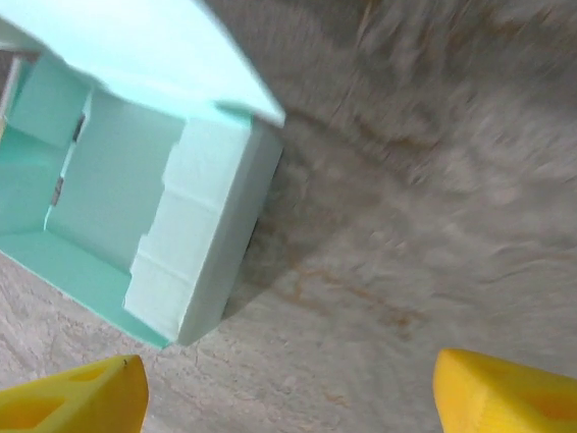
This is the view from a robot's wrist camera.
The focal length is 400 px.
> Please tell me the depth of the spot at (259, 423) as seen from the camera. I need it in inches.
The spot at (259, 423) sits about 7.8 inches away.
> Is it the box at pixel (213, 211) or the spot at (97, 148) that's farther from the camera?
Looks like the spot at (97, 148).
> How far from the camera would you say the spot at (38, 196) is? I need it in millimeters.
258 millimeters, roughly.
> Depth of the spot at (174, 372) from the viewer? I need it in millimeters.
The spot at (174, 372) sits about 218 millimeters away.
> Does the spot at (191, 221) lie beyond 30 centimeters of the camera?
no
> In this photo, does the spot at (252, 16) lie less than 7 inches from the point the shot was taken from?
no
